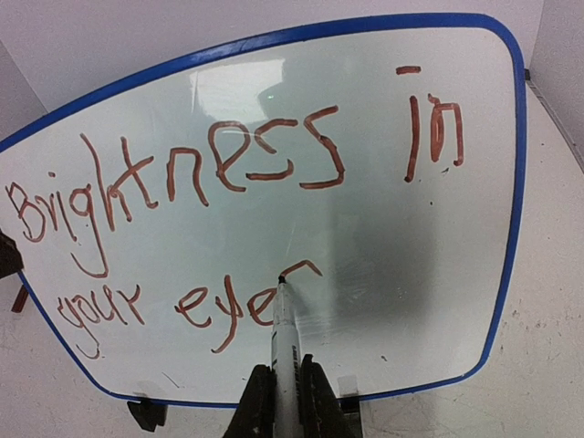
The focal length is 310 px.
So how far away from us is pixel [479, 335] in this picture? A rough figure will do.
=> 0.15 m
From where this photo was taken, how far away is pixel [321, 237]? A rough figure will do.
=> 0.13 m
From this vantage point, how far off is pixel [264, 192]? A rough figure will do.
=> 0.13 m
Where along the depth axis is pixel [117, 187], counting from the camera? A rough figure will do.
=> 0.13 m
